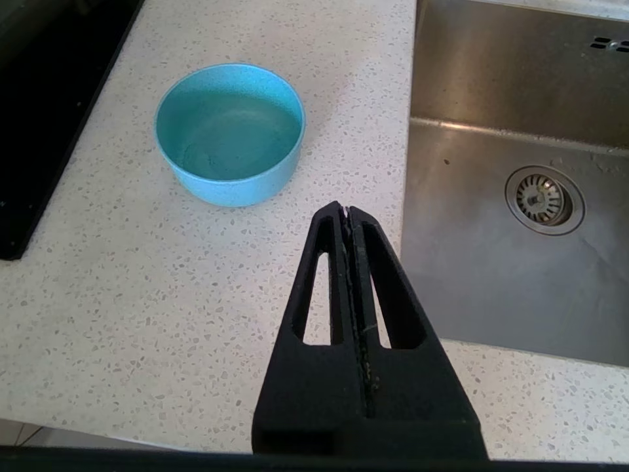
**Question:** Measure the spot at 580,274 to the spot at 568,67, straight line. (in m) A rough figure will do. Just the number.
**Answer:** 0.22

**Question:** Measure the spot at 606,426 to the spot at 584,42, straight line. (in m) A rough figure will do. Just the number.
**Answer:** 0.36

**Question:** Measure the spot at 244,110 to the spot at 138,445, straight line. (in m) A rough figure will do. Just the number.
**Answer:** 0.26

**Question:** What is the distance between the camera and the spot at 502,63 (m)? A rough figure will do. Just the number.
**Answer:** 0.46

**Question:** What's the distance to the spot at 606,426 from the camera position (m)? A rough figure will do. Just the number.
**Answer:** 0.28

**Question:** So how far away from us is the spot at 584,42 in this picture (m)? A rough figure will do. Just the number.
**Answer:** 0.43

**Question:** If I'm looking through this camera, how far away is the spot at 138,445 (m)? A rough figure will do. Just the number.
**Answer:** 0.26

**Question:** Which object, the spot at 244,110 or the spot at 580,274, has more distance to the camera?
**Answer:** spot at 580,274

